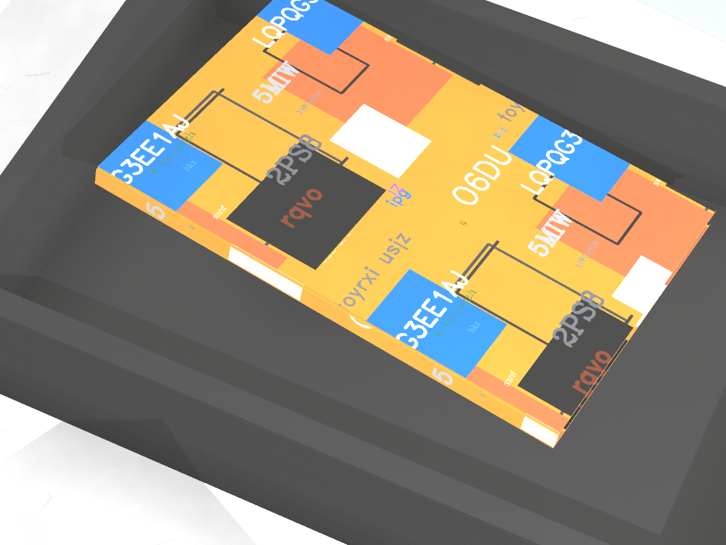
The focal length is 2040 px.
<question>what depth is the book seen at (413, 209) at
(in cm)</question>
<answer>Approximately 91.7 cm.</answer>
<question>Where along the depth axis is the point at (91, 380), counting from the camera (cm)?</question>
<answer>Approximately 89.7 cm.</answer>
<question>camera to the point at (184, 73) distance pls
(in cm)</question>
<answer>Approximately 105.8 cm.</answer>
<question>Estimate the camera's range to the point at (637, 437). (in cm)</question>
<answer>Approximately 94.1 cm.</answer>
<question>How far back from the lens is the point at (473, 301) (cm)?</question>
<answer>Approximately 88.7 cm.</answer>
<question>What's the camera depth reading for the point at (412, 514) (cm)?</question>
<answer>Approximately 86.0 cm.</answer>
